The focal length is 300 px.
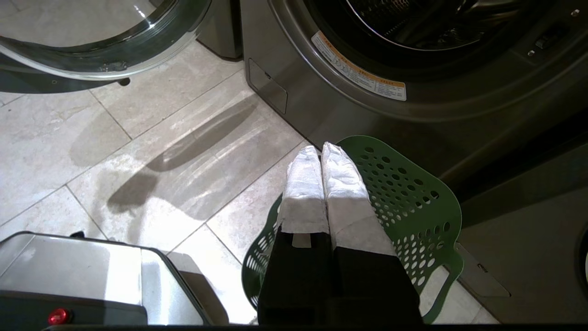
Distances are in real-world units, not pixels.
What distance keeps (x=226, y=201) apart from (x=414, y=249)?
0.492 meters

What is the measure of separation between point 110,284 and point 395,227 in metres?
0.615

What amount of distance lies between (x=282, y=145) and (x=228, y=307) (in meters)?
0.465

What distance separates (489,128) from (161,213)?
0.767m

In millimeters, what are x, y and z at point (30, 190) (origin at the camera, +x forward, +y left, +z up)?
(779, 704, -63)

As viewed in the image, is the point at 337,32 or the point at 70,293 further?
the point at 337,32

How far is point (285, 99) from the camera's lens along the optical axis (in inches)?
32.83

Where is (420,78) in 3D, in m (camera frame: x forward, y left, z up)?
(0.533, -0.225, 0.159)

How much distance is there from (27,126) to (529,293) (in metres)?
1.329

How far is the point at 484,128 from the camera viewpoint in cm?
49.0

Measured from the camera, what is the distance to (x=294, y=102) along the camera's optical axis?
81.6cm

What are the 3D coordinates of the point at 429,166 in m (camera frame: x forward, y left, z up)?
(0.641, -0.292, 0.000)

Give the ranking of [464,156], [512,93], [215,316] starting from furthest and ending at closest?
[215,316], [464,156], [512,93]

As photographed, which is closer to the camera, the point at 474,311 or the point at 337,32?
the point at 337,32

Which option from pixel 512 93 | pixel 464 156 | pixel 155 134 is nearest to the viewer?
pixel 512 93

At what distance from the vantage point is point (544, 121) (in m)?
0.422

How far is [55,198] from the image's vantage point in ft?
2.551

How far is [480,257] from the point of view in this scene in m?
0.654

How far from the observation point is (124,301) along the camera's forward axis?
48.3 cm

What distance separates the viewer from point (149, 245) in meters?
0.757

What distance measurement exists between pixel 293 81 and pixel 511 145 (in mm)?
485

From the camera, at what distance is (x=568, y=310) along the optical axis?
0.547 m

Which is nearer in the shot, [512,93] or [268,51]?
[512,93]
